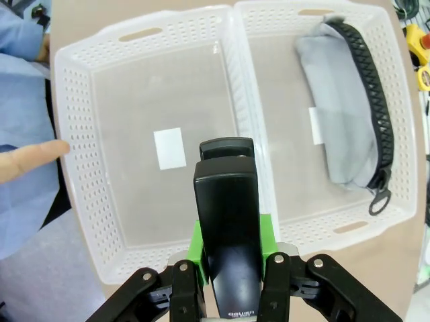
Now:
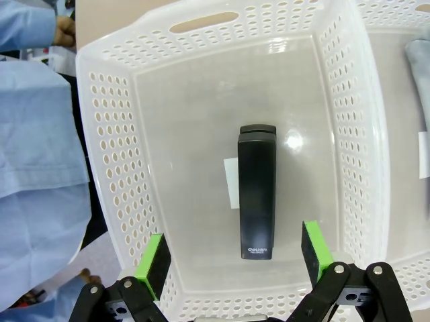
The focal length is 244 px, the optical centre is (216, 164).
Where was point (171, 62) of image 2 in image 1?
[119, 64]
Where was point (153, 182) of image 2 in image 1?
[102, 152]
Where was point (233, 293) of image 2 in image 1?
[167, 244]
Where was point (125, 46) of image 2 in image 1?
[88, 50]
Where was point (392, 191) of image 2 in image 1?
[290, 154]
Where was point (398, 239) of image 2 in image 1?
[303, 195]
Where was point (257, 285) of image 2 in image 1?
[186, 237]
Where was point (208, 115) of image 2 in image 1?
[143, 101]
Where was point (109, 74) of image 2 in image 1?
[75, 70]
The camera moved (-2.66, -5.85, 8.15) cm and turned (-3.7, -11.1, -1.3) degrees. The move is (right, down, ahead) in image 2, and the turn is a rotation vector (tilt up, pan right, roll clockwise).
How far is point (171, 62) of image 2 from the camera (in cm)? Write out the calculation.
Match in image 1: (119, 64)
Lens distortion: too large to triangulate
Estimated depth ≈ 22.2 cm
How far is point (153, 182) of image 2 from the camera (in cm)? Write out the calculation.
Match in image 1: (102, 152)
Lens distortion: too large to triangulate
Estimated depth ≈ 24.5 cm
